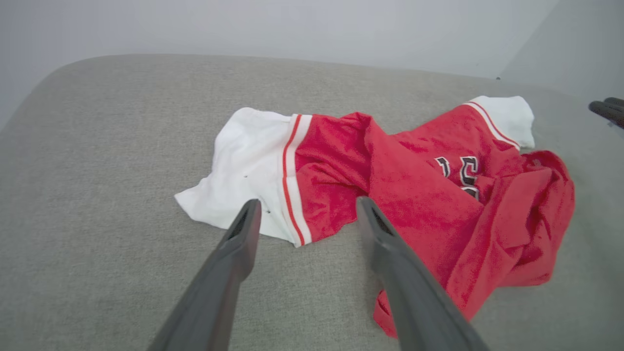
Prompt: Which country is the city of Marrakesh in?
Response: Morocco

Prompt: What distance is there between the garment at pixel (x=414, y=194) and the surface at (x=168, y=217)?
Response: They're about 22 centimetres apart.

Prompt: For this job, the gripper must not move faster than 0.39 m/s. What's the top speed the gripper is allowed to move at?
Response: The gripper may move at up to 0.39 m/s.

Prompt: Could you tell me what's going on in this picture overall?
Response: A mostly red piece of clothing with white parts and dark markings lies on a plain grey surface. Two blurry gripper fingers reach in from the bottom of the view, and part of a dark object shows at the right edge.

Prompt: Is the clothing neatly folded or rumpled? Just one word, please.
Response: Rumpled

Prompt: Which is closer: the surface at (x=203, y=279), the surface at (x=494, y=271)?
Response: The nearer one is the surface at (x=203, y=279).

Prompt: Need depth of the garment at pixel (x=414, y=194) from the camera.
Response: Somewhere near 21 centimetres.

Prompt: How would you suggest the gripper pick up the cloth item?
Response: Pinch a raised bit of fabric gently and lift slowly so it doesn't snag or stretch.

